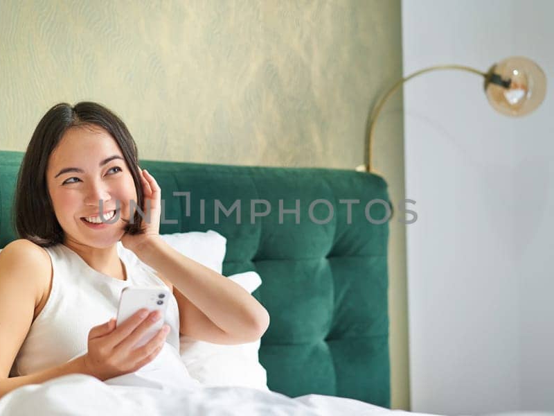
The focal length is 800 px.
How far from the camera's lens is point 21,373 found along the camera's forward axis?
1226mm

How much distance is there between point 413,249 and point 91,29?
130cm

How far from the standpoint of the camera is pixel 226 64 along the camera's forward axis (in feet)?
6.96

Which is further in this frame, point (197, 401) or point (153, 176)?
point (153, 176)

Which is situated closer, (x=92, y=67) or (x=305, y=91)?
(x=92, y=67)

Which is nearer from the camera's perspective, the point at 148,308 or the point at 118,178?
the point at 148,308

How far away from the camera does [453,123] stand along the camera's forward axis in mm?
2604

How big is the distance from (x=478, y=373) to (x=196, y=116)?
129 cm

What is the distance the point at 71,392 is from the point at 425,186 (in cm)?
184

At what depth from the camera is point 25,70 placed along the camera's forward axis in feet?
5.55

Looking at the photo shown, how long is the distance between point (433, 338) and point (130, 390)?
5.72 ft

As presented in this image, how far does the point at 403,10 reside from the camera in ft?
8.42

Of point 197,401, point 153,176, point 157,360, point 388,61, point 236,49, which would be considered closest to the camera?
point 197,401

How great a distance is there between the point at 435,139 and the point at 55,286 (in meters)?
1.64

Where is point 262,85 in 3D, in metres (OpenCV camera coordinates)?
(-0.04, -0.34, 2.22)

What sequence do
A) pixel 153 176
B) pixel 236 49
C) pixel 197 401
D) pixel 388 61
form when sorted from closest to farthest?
1. pixel 197 401
2. pixel 153 176
3. pixel 236 49
4. pixel 388 61

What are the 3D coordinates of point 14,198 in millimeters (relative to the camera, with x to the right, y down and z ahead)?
(-448, -16, 1351)

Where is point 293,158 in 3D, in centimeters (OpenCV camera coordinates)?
(5, -14, 230)

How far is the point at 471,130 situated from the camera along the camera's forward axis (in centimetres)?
261

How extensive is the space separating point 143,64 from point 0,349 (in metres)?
0.97

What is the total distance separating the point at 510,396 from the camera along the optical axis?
2.61 metres

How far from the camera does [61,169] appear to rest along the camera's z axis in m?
1.30

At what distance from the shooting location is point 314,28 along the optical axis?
235 centimetres
